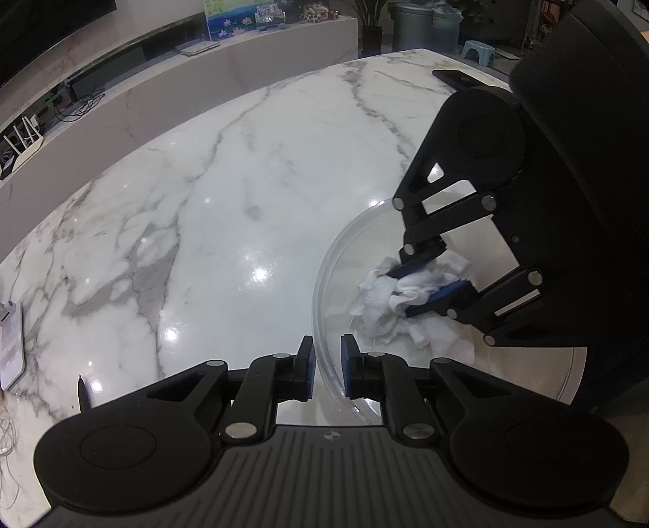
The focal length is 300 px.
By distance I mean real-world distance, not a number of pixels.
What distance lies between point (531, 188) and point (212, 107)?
144.2cm

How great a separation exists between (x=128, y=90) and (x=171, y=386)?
1.34 metres

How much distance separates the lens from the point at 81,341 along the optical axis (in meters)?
0.21

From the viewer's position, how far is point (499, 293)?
13.0 centimetres

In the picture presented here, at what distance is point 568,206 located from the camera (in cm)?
8.6

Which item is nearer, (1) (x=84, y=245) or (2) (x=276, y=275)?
(2) (x=276, y=275)

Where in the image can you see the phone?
(456,77)

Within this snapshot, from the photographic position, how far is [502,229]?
115 mm

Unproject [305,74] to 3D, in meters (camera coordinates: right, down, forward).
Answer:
(-0.046, -0.364, 0.477)

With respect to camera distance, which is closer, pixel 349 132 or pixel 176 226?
pixel 176 226

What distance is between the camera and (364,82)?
0.45 m

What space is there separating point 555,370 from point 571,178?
0.569 ft

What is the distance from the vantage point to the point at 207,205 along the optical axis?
0.29 m

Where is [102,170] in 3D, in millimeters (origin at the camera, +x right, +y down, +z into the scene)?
(-1005, -442, 1004)

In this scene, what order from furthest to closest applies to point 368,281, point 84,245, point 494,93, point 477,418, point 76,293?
point 84,245 > point 76,293 > point 368,281 > point 494,93 > point 477,418

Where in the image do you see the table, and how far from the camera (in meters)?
(243, 203), 0.289 meters

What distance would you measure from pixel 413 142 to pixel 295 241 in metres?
0.20

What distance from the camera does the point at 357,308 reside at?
20.2 cm

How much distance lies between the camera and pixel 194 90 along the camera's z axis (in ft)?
3.50
